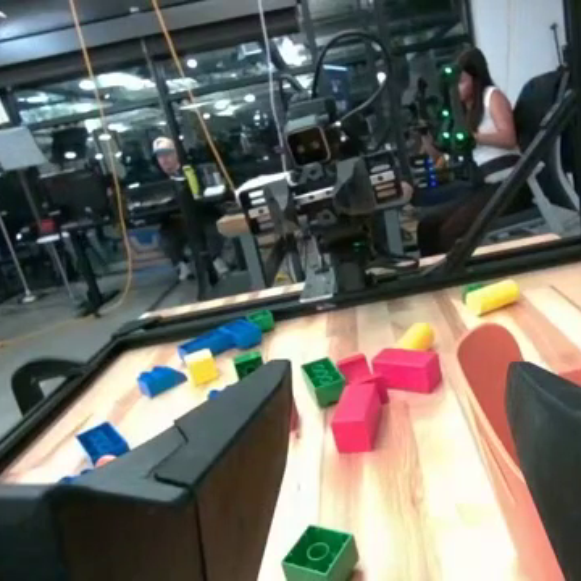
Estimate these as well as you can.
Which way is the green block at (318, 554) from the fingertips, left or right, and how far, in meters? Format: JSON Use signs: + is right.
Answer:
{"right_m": -0.033}
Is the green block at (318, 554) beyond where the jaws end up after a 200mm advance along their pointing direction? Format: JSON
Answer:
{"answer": false}
